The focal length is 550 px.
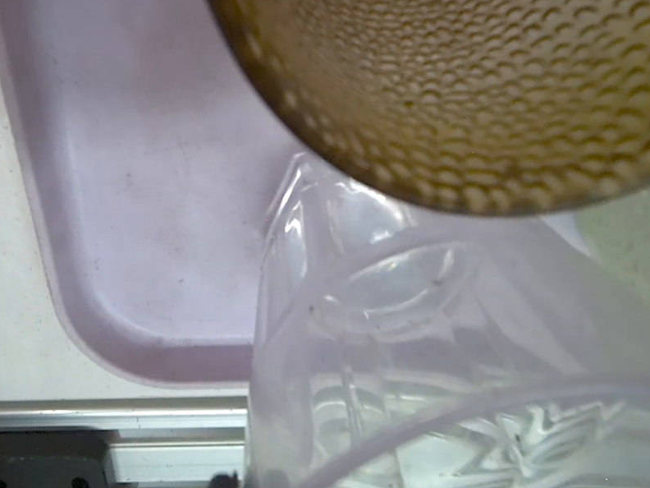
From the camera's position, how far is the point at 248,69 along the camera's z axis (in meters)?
0.054

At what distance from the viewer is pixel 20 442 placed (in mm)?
194

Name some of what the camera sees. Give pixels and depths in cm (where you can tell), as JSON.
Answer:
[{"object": "pale lilac flat rectangular tray", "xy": [120, 225], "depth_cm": 15.2}, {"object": "olive-brown dimpled tumbler", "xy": [563, 11]}, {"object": "clear faceted plastic tumbler", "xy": [477, 439]}]

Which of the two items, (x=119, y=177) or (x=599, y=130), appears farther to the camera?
(x=119, y=177)

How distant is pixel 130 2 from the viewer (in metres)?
0.120

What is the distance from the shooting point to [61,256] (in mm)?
148

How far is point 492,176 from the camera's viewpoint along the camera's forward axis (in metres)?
0.070

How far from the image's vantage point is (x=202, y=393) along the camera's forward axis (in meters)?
0.200

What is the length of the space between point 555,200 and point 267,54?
3.7cm

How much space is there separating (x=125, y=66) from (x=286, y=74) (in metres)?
0.087

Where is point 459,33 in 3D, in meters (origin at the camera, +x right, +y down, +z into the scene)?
(0.023, -0.036, 0.101)

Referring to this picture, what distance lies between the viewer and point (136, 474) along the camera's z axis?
8.55 inches

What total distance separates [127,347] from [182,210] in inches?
1.96

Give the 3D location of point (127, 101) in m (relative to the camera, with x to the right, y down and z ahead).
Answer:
(-0.051, -0.034, 0.133)

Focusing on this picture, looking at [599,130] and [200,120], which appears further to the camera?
[200,120]

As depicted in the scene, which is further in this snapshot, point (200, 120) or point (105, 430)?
point (105, 430)

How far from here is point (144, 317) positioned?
0.173 meters

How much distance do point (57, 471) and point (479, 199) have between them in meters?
0.194
